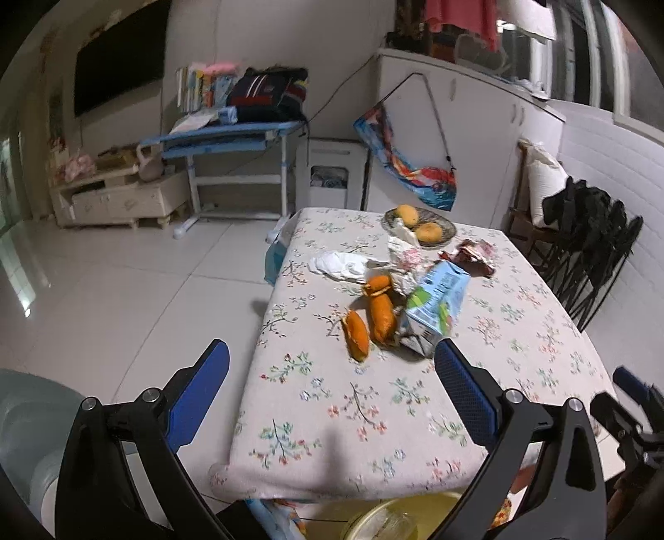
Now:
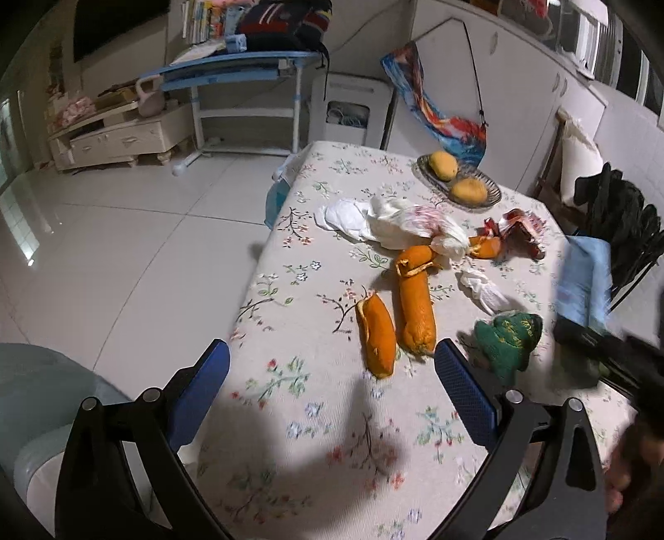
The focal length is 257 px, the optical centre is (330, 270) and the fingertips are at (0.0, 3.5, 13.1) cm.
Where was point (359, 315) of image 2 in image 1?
[343, 325]
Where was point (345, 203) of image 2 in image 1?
[329, 254]
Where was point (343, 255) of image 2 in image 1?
[330, 289]
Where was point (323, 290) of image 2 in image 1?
[318, 311]
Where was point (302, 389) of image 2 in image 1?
[308, 370]
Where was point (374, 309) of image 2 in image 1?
[352, 319]
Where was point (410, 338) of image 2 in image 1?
[379, 335]
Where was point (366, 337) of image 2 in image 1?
[348, 336]
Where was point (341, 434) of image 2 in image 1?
[337, 397]
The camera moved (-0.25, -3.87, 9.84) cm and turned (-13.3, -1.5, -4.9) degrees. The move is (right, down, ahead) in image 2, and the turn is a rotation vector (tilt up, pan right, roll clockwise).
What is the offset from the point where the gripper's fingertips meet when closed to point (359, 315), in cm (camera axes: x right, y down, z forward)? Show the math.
Same point in image 1: (343, 325)
Lens distortion: small
Without the rotation = (343, 325) rotated by (13.3, 1.5, 4.9) degrees = (347, 266)
Disparity in y = 266 - 315 = -49 px
Pixels from centre = 266 - 270 = -4 px
Depth = (focal length · move down - pixels from centre · move ahead) / disparity = (257 · (-3.87) - (-4) · 9.84) / (-49) = (-994.59 - (-39.36)) / (-49) = -955.23 / (-49) = 19.5 cm
Right of the camera = (x - centre x) · depth / focal length = (359 - 330) · 19.5 / 257 = 2.2 cm
Down from the camera = (y - centre y) · depth / focal length = (315 - 270) · 19.5 / 257 = 3.4 cm
Offset = (right, down, depth) - fingertips = (2.2, 3.4, 19.5) - (0.0, 3.5, 13.1) = (2.2, -0.1, 6.4) cm
If I closed now, would that point be between the fingertips? no
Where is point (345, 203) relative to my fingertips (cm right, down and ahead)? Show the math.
Same point in image 1: (329, 254)
Lens distortion: too large to triangulate
Depth ≈ 26.2 cm
Right of the camera ≈ 1.6 cm
Down from the camera ≈ -7.0 cm
Offset = (right, down, depth) - fingertips = (1.6, -7.0, 26.2) - (0.0, 3.5, 13.1) = (1.6, -10.5, 13.1) cm
If I closed now, would that point be between the fingertips? no
